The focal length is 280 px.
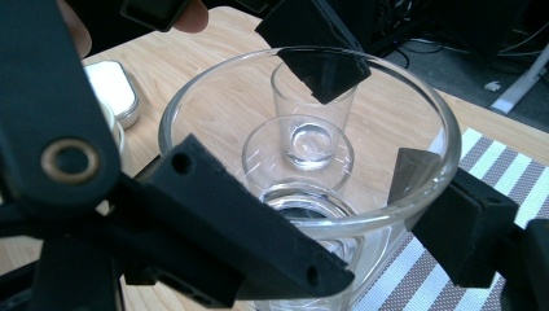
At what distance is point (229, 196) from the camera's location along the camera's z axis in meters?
0.041

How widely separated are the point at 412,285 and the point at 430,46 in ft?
5.884

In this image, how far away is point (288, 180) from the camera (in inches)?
5.18

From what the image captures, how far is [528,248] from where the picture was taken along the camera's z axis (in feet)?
0.200

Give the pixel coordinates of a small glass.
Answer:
[311, 122]

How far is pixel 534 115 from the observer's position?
46.88 inches

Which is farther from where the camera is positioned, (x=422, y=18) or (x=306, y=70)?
(x=422, y=18)

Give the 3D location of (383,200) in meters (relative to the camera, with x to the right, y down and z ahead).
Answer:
(0.042, 0.017, 0.106)

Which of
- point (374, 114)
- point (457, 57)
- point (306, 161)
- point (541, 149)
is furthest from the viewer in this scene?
point (457, 57)

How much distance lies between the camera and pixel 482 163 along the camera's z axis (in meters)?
0.266

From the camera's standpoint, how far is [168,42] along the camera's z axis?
0.483m

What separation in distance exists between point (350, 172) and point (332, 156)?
0.035ft

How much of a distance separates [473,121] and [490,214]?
295 millimetres

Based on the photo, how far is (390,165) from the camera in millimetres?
100

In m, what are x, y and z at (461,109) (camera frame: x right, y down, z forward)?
(0.214, -0.052, 0.319)

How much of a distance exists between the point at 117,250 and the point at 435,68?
175.0 centimetres

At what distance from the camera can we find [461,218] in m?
0.074

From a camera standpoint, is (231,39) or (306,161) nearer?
(306,161)
